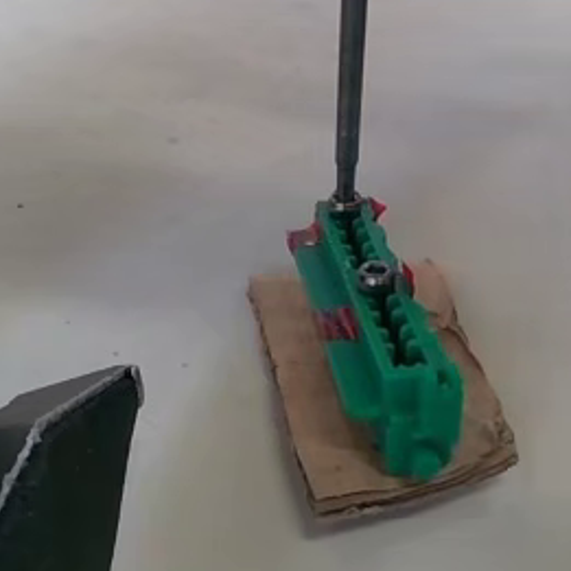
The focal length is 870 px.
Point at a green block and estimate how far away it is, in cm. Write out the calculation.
Location: (394, 370)
Endpoints: (332, 363), (425, 314)
Size in the image = √((425 - 332)² + (363 - 314)²) = 105 px
Actual size ≈ 1.3 cm
Depth = focal length × actual size / size in the image = 870 × 1.3 / 105 = 10.8 cm
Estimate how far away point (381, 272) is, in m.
0.11
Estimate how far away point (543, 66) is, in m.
0.20
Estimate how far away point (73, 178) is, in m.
0.16
